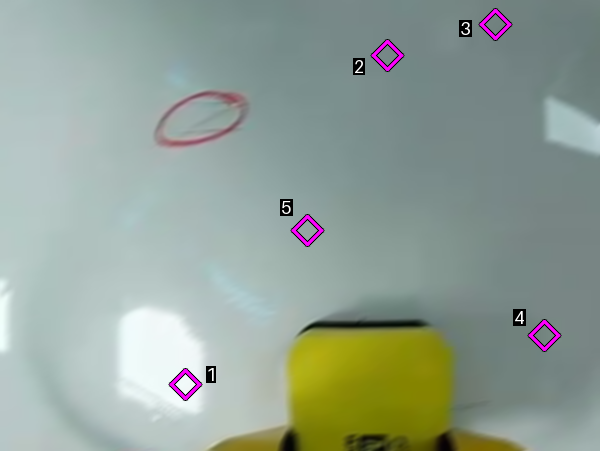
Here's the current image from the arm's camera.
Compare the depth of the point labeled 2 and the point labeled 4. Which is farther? Seen from the camera, of the point labeled 2 and the point labeled 4 the further one is the point labeled 2.
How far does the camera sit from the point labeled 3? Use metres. The camera is separated from the point labeled 3 by 0.137 m.
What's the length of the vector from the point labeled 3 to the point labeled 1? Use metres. The real-world distance between the point labeled 3 and the point labeled 1 is approximately 0.201 m.
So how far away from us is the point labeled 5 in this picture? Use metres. The estimated depth of the point labeled 5 from the camera is 0.138 m.
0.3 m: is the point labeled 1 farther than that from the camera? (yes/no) no
